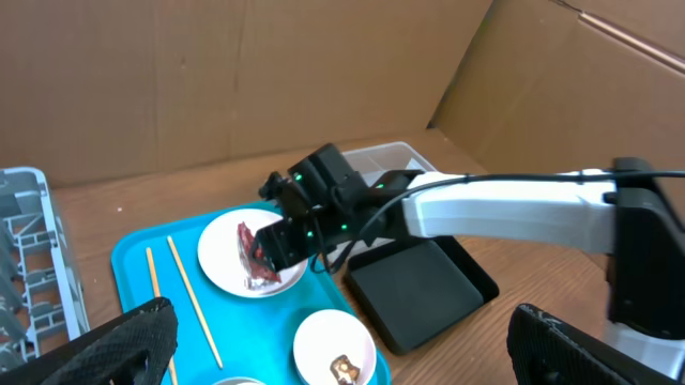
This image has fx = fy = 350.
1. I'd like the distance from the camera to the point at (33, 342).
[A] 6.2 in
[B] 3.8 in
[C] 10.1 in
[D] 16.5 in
D
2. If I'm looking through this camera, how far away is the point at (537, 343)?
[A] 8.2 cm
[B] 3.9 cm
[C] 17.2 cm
A
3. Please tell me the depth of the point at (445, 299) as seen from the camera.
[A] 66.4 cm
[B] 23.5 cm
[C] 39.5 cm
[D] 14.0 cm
A
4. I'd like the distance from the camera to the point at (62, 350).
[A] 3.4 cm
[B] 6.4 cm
B
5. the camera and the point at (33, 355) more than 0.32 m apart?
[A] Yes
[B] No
A
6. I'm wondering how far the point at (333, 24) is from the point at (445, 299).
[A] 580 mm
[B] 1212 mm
A
